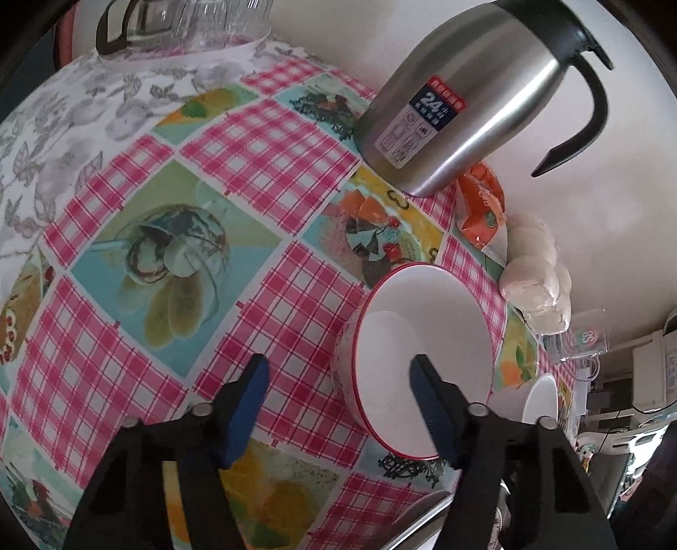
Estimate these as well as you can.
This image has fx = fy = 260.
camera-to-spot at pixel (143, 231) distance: 14 cm
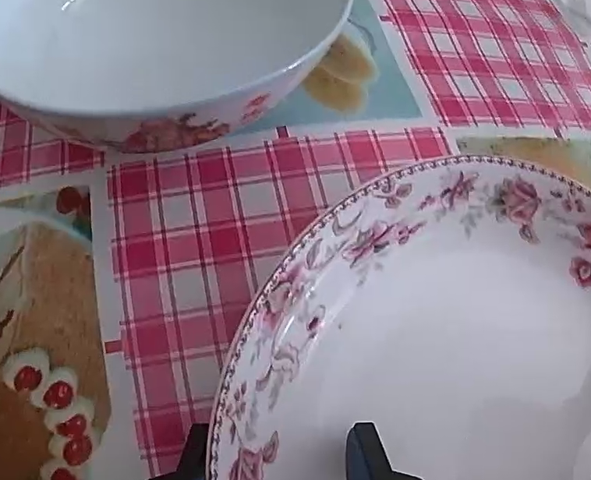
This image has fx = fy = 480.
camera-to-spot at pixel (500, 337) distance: 14 cm
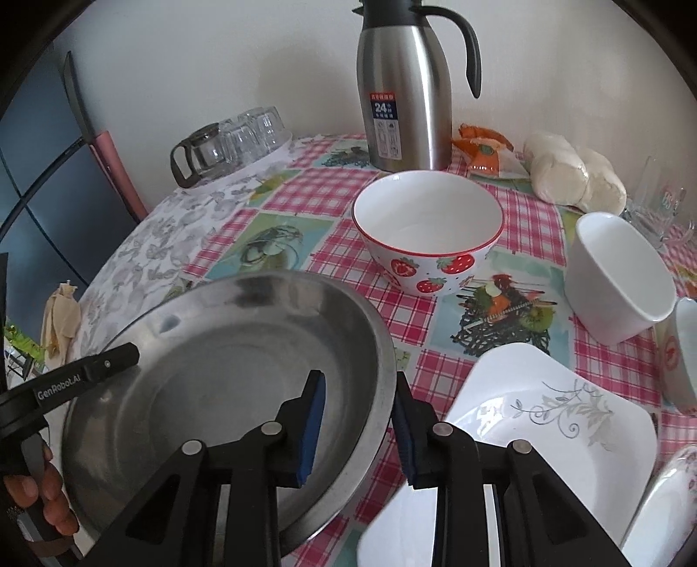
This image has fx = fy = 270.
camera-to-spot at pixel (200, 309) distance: 19 cm
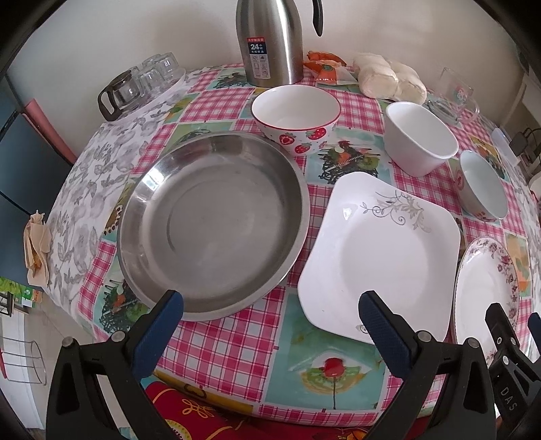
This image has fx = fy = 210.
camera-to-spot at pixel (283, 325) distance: 18 cm
